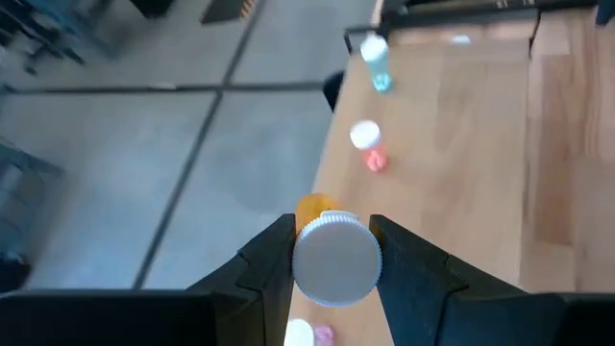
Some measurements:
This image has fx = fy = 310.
The orange bottle at pixel <334, 258> appears at a camera distance of 0.09 meters.
Between pixel <249, 248> and pixel <83, 86>, the one that comes first in depth is pixel <249, 248>.
The camera sees pixel <54, 218> at a depth of 2.14 meters.
The distance from the camera to pixel <183, 65> comes out to 2.30 meters.
